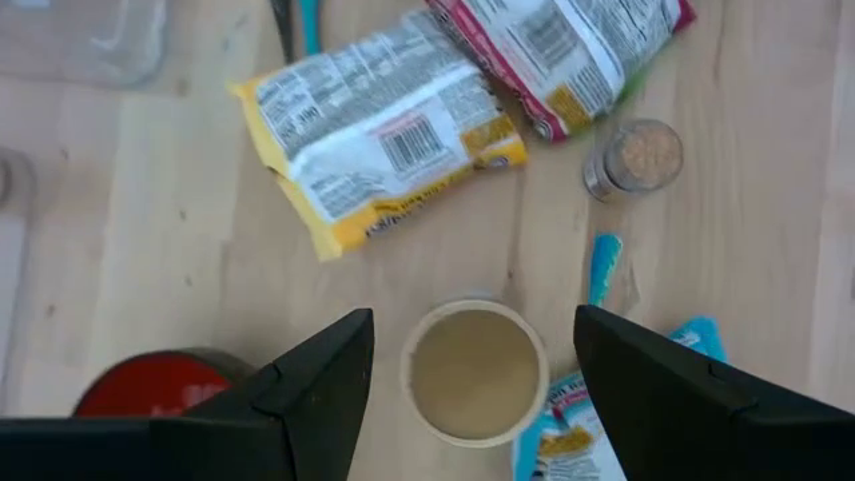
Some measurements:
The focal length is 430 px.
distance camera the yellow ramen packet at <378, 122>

24.2 cm

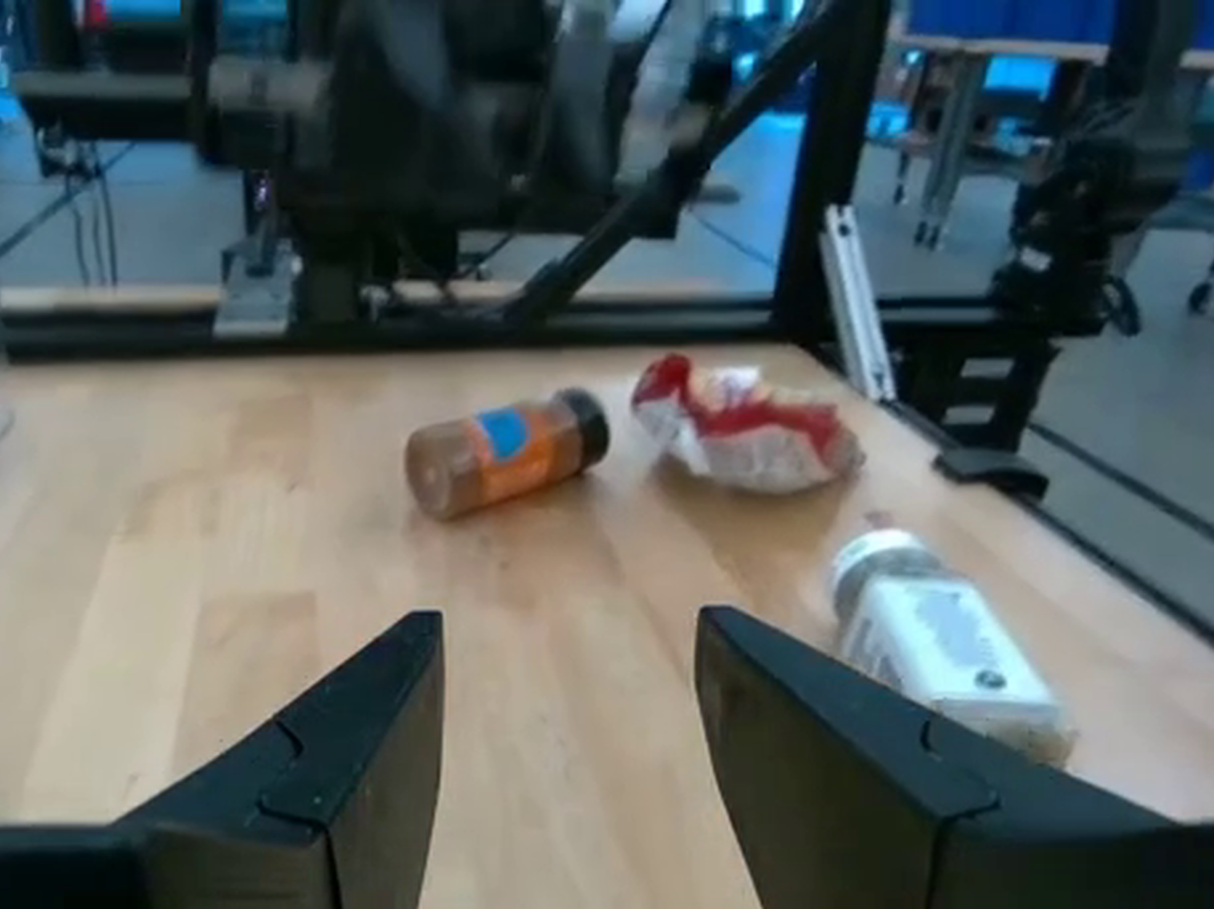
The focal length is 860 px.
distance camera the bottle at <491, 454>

41.3 cm

